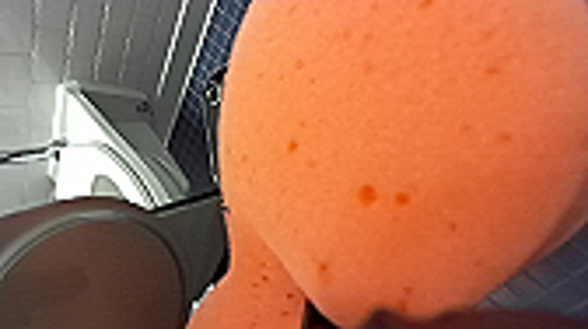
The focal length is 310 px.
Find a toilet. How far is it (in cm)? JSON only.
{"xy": [113, 162], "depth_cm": 78.6}
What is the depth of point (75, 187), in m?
0.928
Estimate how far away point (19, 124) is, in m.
0.905
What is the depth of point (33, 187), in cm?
103.9
